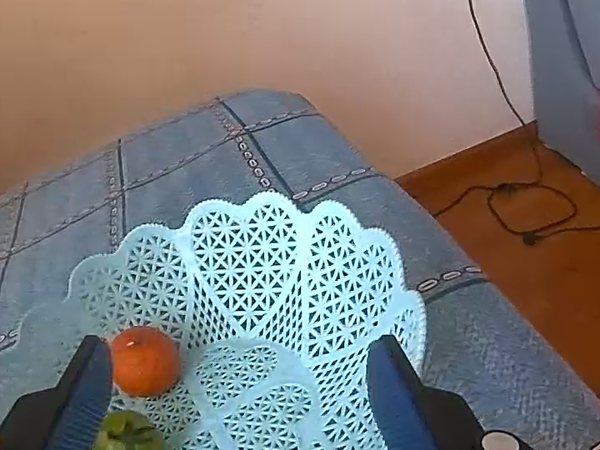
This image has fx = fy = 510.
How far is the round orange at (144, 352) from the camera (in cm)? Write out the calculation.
Real span ≈ 3.6 cm
Endpoints: (142, 327), (149, 397)
Span in pixels = √((149 - 142)² + (397 - 327)²) = 70 px
Depth = focal length × real span / span in pixels = 510 × 3.6 / 70 = 26.2 cm
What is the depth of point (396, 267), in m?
0.199
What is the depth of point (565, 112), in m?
1.259
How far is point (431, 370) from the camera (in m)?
0.219
